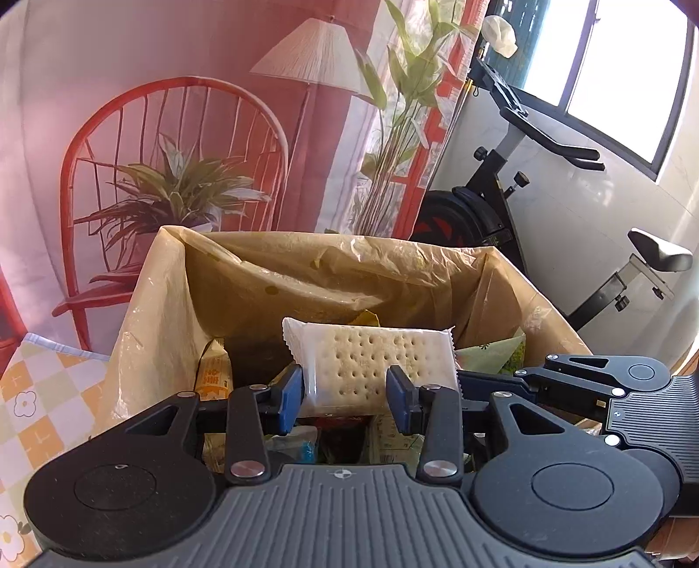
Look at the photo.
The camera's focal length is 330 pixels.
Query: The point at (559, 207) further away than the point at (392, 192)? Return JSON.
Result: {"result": true}
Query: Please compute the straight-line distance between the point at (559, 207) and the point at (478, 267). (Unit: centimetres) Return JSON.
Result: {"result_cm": 107.8}
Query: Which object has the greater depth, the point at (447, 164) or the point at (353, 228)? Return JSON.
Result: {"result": "point at (447, 164)"}
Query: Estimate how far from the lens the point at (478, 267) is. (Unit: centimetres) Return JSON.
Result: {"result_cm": 30.1}
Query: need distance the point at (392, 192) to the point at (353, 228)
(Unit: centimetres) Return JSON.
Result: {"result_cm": 14.7}
